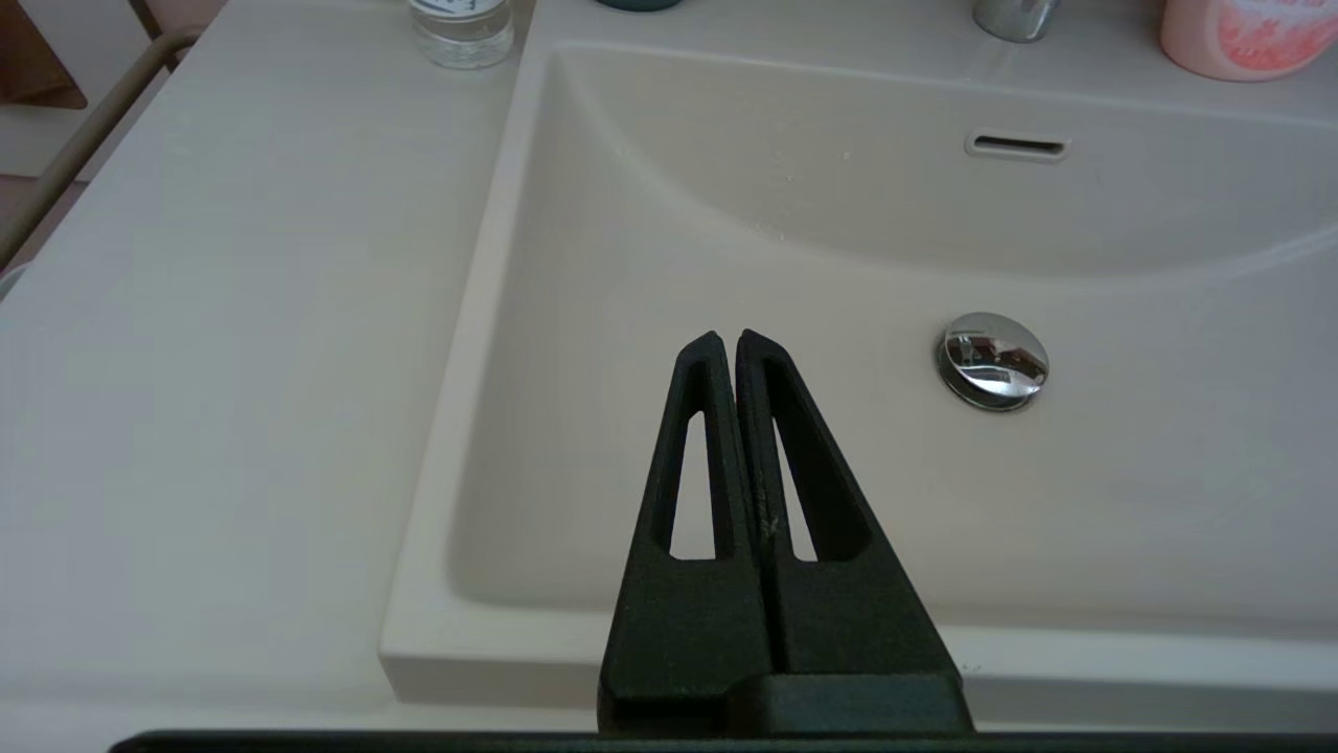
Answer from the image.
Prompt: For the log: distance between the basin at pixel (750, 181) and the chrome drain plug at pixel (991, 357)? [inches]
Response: roughly 7.7 in

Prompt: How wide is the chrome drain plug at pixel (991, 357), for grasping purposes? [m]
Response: roughly 0.070 m

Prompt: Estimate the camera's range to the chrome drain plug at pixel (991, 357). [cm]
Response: roughly 43.7 cm

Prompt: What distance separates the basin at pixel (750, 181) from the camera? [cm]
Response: roughly 45.0 cm

